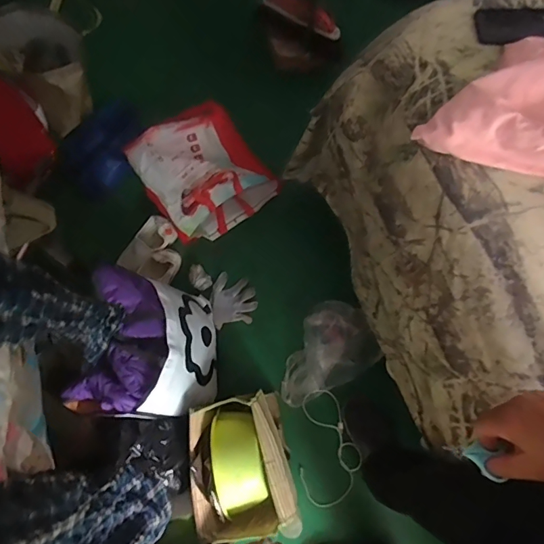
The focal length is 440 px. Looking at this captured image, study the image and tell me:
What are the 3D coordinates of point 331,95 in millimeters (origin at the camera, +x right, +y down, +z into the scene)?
(136, -399, 999)

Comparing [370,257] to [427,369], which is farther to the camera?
[370,257]

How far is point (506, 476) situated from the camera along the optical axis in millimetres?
470

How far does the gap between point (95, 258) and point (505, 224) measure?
137.6cm

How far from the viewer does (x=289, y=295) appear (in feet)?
5.046

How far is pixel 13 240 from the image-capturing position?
939 mm

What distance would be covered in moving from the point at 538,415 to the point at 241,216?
1.152 meters

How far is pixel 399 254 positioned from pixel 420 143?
8.49 inches

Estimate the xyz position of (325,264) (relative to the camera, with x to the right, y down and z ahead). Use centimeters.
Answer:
(18.3, -2.5, 152.3)

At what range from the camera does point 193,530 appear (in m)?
1.048

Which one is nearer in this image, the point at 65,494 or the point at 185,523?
the point at 65,494

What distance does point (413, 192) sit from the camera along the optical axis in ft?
2.689

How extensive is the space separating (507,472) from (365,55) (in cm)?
80.1

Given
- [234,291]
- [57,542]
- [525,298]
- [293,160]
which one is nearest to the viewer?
[57,542]

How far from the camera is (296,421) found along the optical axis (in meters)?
1.321

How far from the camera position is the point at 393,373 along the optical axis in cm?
114.2

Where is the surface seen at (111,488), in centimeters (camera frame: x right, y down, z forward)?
(-19.3, 26.2, 53.3)

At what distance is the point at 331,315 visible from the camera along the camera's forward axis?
1.345m

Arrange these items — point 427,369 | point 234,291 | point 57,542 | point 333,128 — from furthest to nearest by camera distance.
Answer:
1. point 234,291
2. point 333,128
3. point 427,369
4. point 57,542

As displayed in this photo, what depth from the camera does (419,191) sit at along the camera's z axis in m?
0.806

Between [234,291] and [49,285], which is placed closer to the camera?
[49,285]

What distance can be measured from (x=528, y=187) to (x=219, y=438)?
889 millimetres

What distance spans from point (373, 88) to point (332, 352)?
741 millimetres
